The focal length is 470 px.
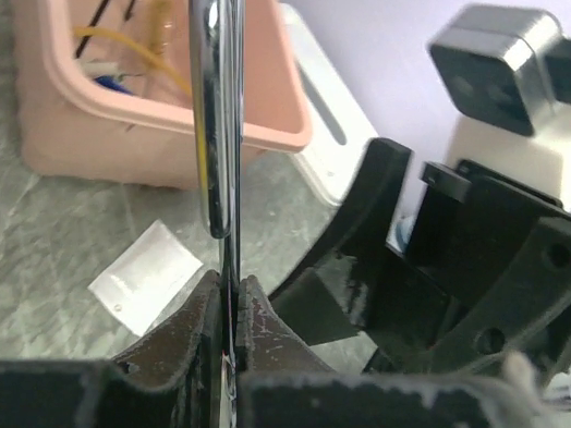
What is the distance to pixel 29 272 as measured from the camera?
33.3 cm

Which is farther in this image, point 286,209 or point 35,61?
point 286,209

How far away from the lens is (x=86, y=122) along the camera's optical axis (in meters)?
0.29

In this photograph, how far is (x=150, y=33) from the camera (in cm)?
47.1

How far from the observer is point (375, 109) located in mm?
771

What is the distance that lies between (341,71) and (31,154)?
54.7cm

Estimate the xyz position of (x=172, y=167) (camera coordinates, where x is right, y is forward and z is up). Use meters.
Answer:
(-0.096, 0.396, 0.040)

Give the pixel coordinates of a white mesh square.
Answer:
(147, 276)

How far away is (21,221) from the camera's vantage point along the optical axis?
34.3cm

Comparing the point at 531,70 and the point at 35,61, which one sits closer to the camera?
the point at 531,70

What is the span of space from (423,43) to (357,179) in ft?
1.81

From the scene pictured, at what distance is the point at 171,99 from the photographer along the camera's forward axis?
0.48 m

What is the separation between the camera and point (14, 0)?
1.296 ft

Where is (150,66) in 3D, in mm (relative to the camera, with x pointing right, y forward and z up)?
(-134, 464, 146)

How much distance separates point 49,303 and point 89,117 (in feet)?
0.48

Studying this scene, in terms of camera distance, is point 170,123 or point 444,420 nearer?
point 444,420

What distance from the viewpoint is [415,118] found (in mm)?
742

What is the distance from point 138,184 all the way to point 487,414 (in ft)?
1.41

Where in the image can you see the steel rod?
[218,105]
